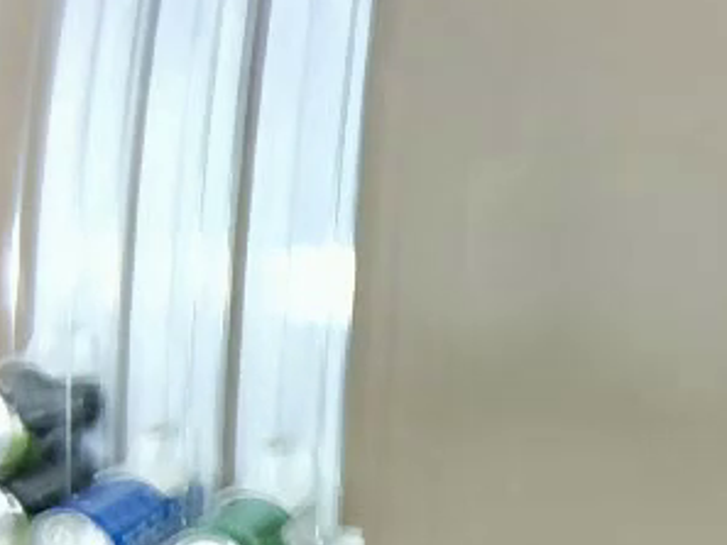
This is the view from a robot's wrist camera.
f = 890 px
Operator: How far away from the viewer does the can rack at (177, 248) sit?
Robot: 55.3 cm.
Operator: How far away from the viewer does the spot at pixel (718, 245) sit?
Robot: 49.4 cm.
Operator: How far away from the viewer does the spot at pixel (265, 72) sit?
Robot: 53.8 cm.
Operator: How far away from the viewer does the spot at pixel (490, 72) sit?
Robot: 51.8 cm.
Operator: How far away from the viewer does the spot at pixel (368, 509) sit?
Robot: 53.9 cm.
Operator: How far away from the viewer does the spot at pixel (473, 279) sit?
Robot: 52.3 cm.
